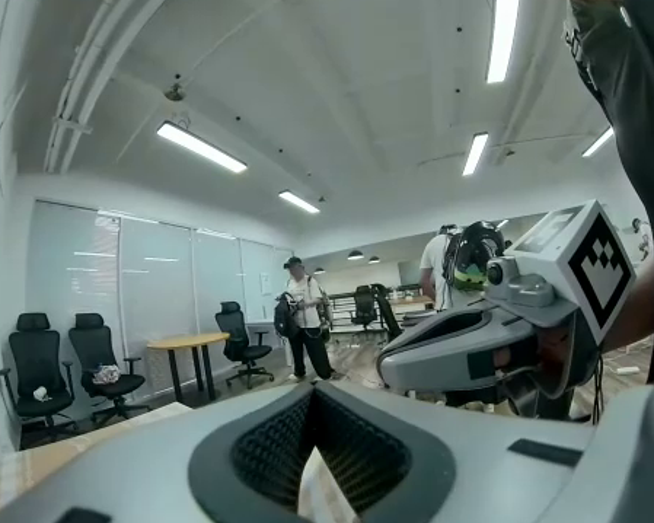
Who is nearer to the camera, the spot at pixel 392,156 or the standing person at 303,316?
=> The standing person at 303,316.
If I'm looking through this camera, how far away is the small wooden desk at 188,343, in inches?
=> 79.4 inches.
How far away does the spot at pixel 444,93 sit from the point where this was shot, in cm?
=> 263.2 centimeters.
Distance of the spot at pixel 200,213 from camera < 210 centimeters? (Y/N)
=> N.
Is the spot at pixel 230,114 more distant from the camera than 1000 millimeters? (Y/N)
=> Y.
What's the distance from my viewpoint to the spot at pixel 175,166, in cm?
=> 285.3 centimeters.
